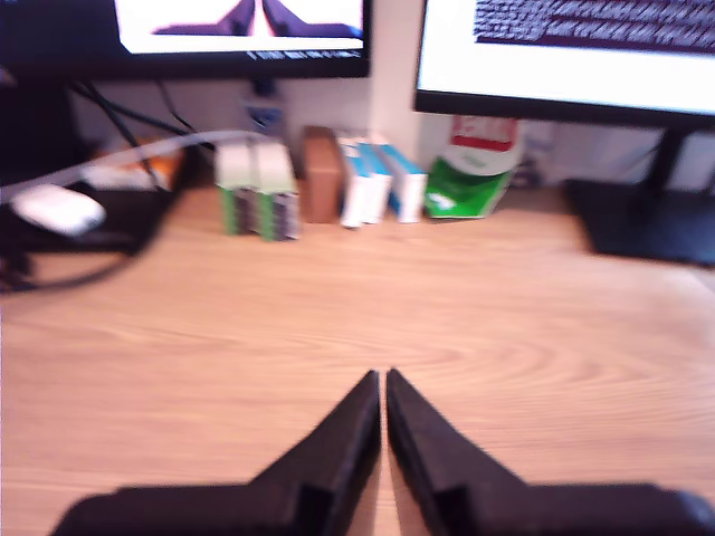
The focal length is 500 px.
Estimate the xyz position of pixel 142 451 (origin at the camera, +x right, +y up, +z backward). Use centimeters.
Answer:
(-11.6, -8.9, -25.9)

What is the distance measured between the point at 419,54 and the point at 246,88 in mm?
202

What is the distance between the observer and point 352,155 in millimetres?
514

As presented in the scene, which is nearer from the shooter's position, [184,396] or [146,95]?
[184,396]

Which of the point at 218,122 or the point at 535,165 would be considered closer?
the point at 218,122

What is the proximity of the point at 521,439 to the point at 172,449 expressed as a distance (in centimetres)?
19.0

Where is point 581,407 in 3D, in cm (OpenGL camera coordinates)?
(13.1, -8.0, -31.6)

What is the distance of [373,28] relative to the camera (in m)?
0.520

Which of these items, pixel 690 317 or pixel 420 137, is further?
pixel 420 137

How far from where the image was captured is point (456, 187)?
1.788ft

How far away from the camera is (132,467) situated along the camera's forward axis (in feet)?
0.822

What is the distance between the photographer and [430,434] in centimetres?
9.4

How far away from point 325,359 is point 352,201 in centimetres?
20.0

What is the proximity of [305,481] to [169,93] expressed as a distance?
1.825 ft

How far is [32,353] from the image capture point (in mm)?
312

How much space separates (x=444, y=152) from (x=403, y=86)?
84 millimetres

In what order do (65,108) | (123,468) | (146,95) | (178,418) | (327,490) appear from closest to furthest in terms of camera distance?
1. (327,490)
2. (123,468)
3. (178,418)
4. (65,108)
5. (146,95)

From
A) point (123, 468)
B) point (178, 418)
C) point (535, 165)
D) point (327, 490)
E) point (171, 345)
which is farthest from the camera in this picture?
point (535, 165)

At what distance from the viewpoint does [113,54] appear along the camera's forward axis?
43.1cm

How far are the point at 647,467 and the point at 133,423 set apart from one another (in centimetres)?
28.2

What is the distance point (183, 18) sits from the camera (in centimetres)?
43.4

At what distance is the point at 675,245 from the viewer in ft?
1.674

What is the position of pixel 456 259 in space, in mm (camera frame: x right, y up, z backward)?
(79, 17, -462)
